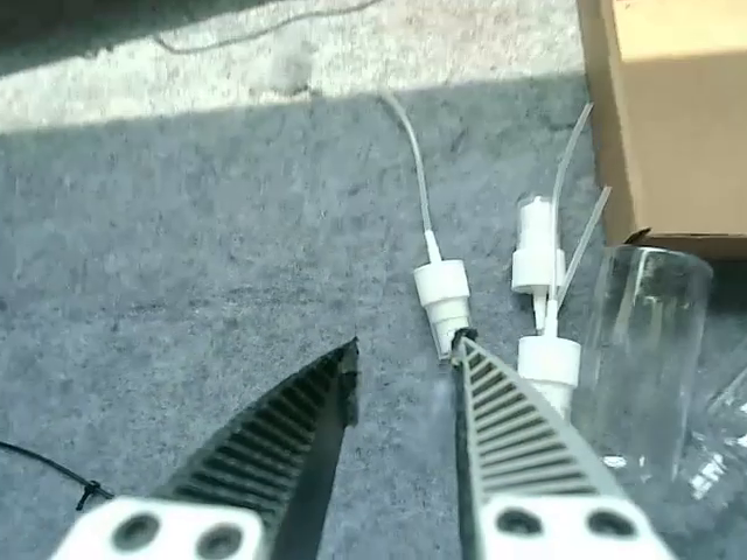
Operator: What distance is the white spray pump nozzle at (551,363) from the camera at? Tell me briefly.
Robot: The depth is 19.1 centimetres.
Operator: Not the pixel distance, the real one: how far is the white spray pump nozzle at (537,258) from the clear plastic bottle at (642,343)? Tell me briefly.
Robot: ~5.7 centimetres
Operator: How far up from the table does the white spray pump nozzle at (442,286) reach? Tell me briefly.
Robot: It stands 2.0 centimetres high.
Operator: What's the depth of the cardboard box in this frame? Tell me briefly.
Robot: Its depth is about 24.8 centimetres.
